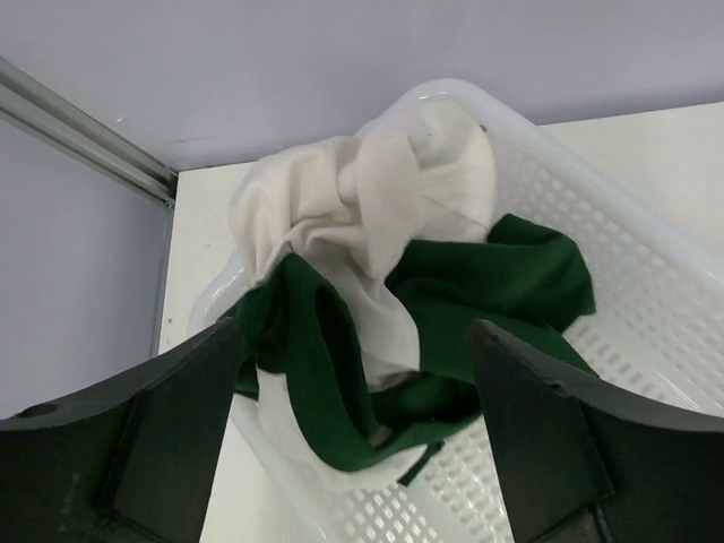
Question: Hit the fabric at pixel [524, 279] sideways toward the farthest side edge of the frame. Which way is that, right or left?
Answer: Left.

Question: With the gripper at the image centre, which of its sides is more likely to bump the white basket at pixel [652, 339], left or right?
Answer: Right.

